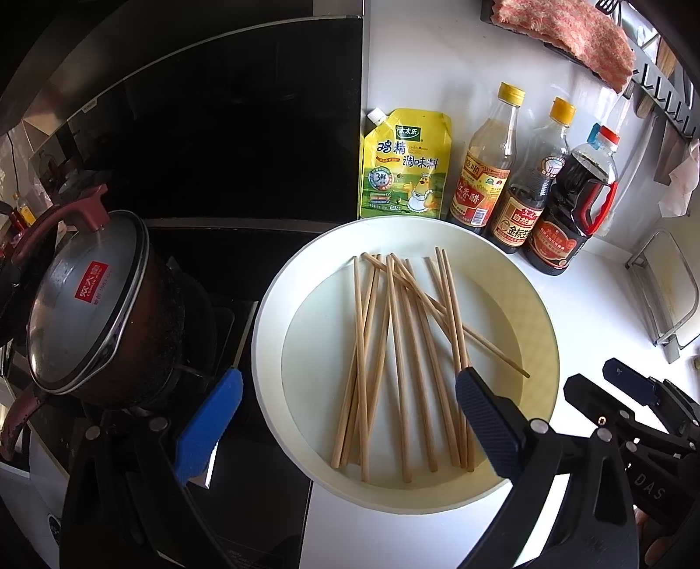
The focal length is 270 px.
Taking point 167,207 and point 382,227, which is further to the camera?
point 167,207

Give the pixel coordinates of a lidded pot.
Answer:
(88, 307)

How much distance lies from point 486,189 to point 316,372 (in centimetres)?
30.3

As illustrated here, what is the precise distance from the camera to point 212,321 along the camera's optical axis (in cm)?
25.6

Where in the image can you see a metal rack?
(670, 285)

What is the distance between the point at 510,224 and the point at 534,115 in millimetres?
177

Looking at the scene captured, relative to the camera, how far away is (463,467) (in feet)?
0.64

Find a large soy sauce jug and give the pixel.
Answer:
(573, 206)

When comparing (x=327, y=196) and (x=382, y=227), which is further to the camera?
(x=327, y=196)

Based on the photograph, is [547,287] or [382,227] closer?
[382,227]

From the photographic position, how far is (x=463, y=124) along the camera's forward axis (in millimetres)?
299

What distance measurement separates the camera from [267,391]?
196mm

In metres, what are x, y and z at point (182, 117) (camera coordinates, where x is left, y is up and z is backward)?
(0.218, 0.230, -0.243)

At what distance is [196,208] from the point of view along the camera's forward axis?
38.4 cm

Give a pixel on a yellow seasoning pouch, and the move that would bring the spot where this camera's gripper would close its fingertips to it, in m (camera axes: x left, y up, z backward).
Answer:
(405,166), offset (-0.081, 0.217, -0.220)

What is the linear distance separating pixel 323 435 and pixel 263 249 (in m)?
0.26

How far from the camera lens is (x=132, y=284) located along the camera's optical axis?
14.5 centimetres

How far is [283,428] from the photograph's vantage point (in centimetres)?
18.5

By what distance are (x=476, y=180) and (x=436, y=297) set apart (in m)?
0.16

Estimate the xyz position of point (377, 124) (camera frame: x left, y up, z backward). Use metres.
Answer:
(-0.039, 0.229, -0.311)

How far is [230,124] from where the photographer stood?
0.26 m

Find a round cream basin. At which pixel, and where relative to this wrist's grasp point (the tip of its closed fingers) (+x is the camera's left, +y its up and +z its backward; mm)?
(271, 315), offset (71, 14, -108)
